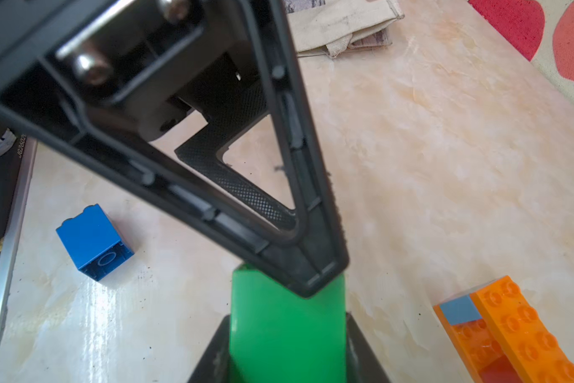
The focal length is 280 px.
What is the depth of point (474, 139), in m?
0.368
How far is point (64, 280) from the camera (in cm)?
22.4
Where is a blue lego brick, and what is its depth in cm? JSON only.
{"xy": [94, 245], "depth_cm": 21.0}
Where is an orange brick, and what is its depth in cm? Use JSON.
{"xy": [550, 375], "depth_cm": 17.7}
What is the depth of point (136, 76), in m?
0.059
